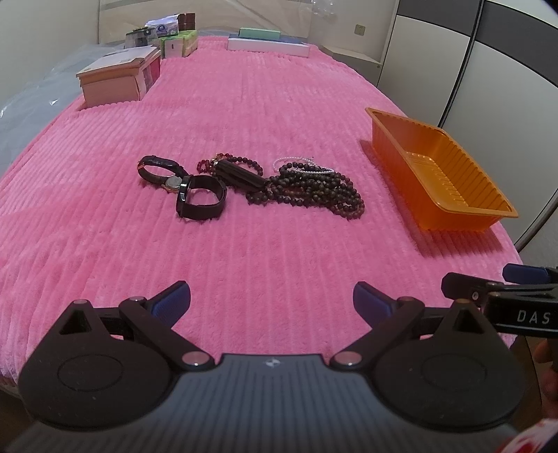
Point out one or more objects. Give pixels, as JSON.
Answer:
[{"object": "black watch band", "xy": [204, 206]}, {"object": "dark bead strands", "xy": [314, 190]}]

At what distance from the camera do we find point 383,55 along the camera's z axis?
1741 millimetres

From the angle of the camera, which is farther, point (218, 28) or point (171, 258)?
point (218, 28)

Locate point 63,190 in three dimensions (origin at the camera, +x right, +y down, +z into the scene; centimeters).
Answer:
(-30.5, -4.2, 28.3)

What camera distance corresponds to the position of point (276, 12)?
1.417m

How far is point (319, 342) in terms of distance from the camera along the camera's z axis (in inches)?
7.68

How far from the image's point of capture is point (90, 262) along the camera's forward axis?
0.710 ft

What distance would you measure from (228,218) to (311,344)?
6.32 inches

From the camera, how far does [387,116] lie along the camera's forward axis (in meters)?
0.416

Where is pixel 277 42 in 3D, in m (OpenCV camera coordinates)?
(0.018, -0.772, 0.943)

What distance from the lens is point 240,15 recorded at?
1.409 m

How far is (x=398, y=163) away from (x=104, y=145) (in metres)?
0.475

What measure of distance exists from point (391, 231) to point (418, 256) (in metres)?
0.048

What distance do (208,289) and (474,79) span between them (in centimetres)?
163.3

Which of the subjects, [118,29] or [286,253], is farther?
[118,29]

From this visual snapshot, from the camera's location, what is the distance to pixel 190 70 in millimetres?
675

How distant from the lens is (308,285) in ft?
0.774
